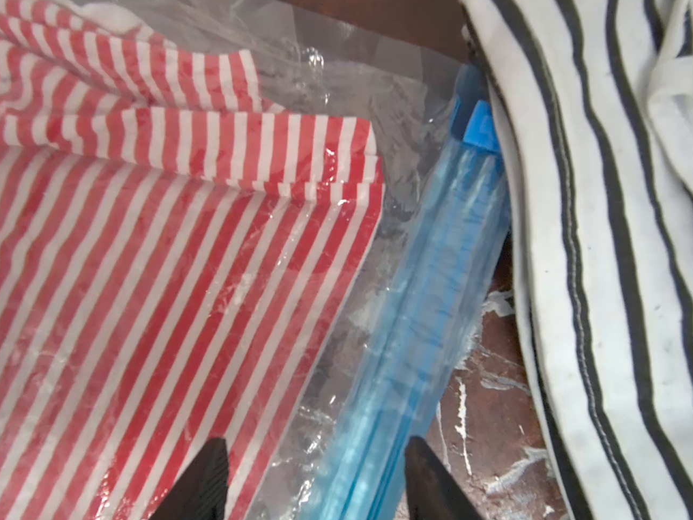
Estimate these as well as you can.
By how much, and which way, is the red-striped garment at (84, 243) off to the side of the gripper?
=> Left 8.2 cm.
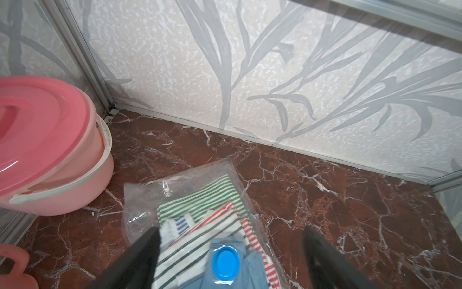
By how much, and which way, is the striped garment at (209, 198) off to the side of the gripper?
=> Left 5.1 cm.
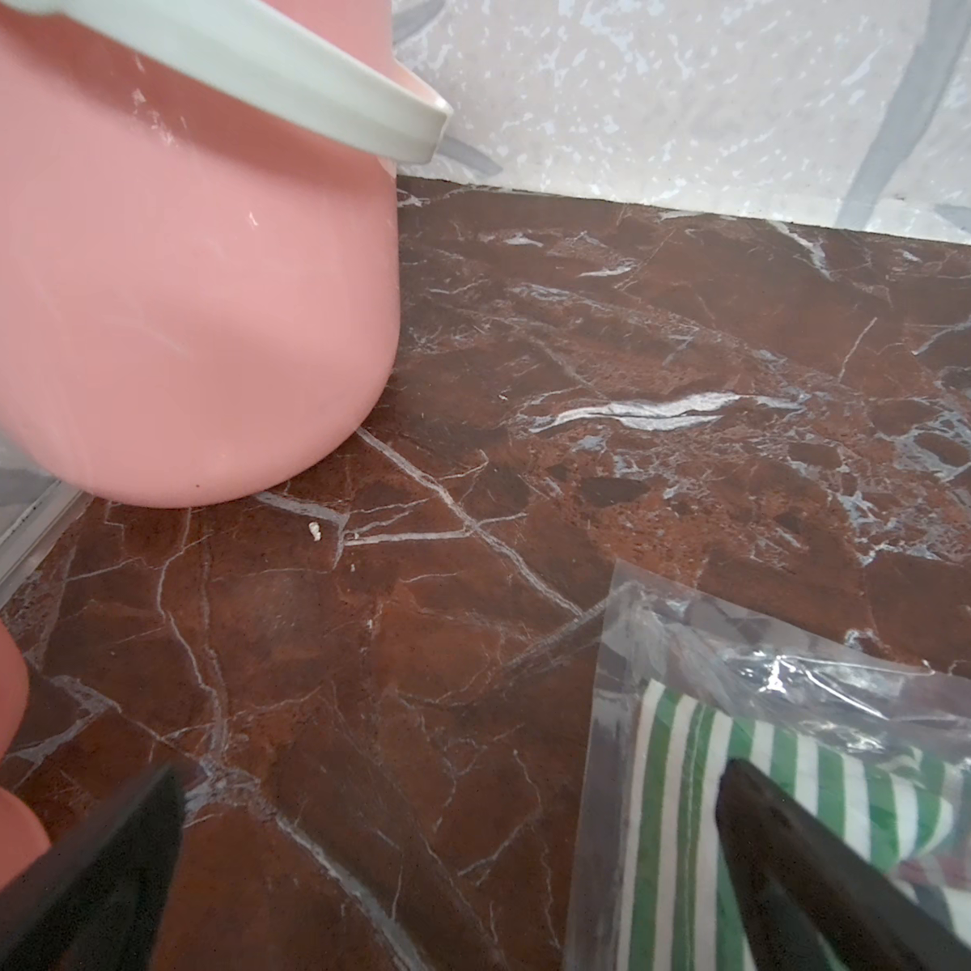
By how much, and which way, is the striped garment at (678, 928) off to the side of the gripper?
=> Right 5.6 cm.
